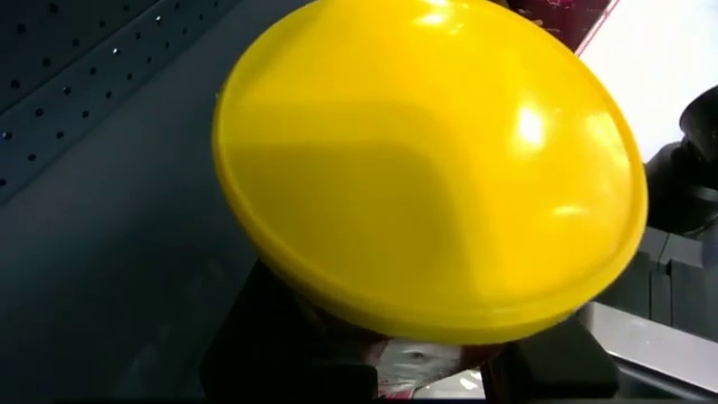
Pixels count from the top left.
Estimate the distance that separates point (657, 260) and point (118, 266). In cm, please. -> Approx. 50.7 centimeters.
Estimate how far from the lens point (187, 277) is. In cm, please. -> Approx. 24.2 centimeters.
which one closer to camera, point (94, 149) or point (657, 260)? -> Point (94, 149).
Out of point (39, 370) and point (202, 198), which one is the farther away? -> Point (202, 198).
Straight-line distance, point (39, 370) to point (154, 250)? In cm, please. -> Approx. 8.7 centimeters.
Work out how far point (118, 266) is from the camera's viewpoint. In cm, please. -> Approx. 24.1 centimeters.
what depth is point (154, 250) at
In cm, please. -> Approx. 24.8 centimeters.
